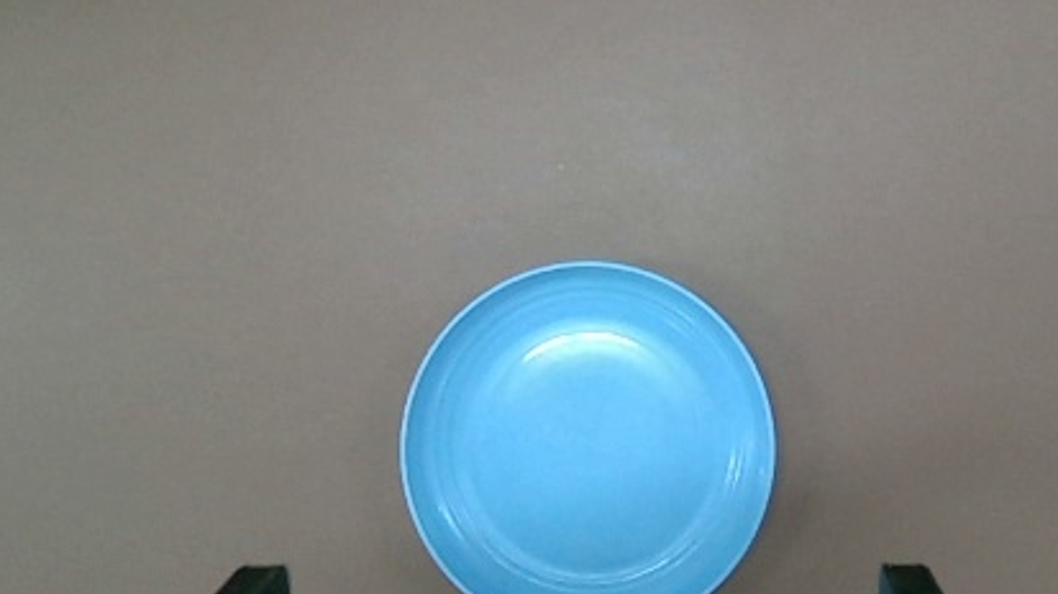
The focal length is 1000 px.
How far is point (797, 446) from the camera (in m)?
0.55
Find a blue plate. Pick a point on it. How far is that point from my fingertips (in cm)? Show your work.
Where the fingertips would meet: at (588, 585), depth ≈ 16.4 cm
Blue plate: at (587, 423), depth ≈ 54.1 cm
Forward = object depth − fingertip depth = 54.1 − 16.4 = 37.7 cm
Right of the fingertips ≈ -2.4 cm
Down from the fingertips ≈ 5.4 cm
Total distance = √(forward² + right² + down²) = √(37.7² + (-2.4)² + 5.4²) = 38.2 cm
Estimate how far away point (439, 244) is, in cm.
55.5
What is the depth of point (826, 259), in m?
0.55
